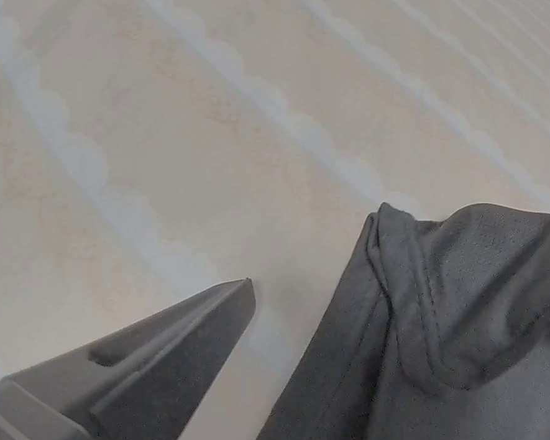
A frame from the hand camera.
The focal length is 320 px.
- What margin of depth does pixel column 403, row 92 have over pixel column 188, row 163? Answer in a sentence.
- Relative to pixel column 188, row 163, pixel column 403, row 92 is further back by 0.033 meters.
- Say the depth of pixel column 204, row 45. Answer in a sentence.
- The z-distance from the camera to pixel column 204, row 45 is 0.146 meters.
- Roughly how far is pixel column 281, row 115 from pixel column 204, row 45 in the actual scene? Answer in a sentence.
- Pixel column 281, row 115 and pixel column 204, row 45 sit about 0.053 meters from each other.
- What's the distance to pixel column 281, row 115 from the camera position? Answer in a sentence.
- In camera coordinates, pixel column 281, row 115 has a depth of 0.141 meters.
- What is the distance between the camera and pixel column 194, row 24? Answer in a sentence.
- Pixel column 194, row 24 appears at a camera distance of 0.149 meters.
- How far apart, point to point, are pixel column 188, row 163 and pixel column 357, row 138? Answer in a sentence.
- distance from pixel column 188, row 163 to pixel column 357, row 138 is roughly 0.075 meters
- camera to pixel column 357, row 138 distance pls
Answer in a sentence.
- The photo places pixel column 357, row 138 at a depth of 0.144 meters.
- What's the depth to pixel column 394, row 193? Answer in a sentence.
- Along the camera's viewing axis, pixel column 394, row 193 is 0.138 meters out.
